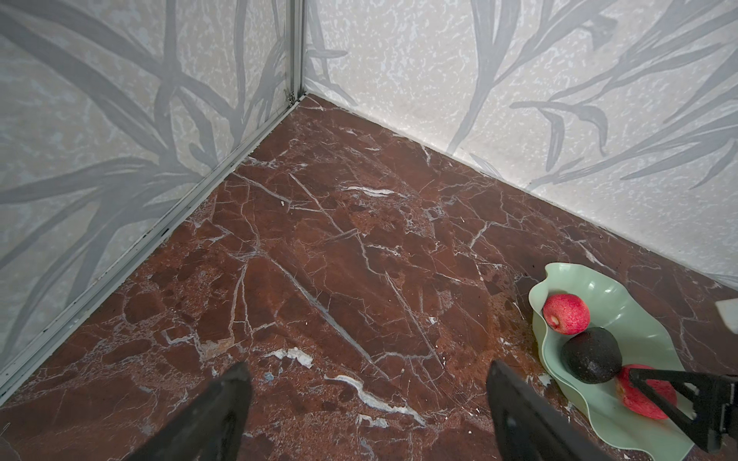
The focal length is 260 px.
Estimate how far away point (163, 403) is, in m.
0.255
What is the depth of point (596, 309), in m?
0.413
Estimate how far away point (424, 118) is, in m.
0.584
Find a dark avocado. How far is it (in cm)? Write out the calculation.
Pixel: (590, 352)
Endpoints: (569, 372), (616, 341)
Apparent size = √((616 − 569)² + (372 − 341)²) = 56 px
Actual size ≈ 7.9 cm
Distance = focal length × actual size ÷ apparent size = 260 × 7.9 ÷ 56 = 36.7 cm
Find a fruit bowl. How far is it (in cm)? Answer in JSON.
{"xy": [626, 429], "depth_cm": 32.2}
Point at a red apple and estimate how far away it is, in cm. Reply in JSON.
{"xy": [565, 311], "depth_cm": 37.2}
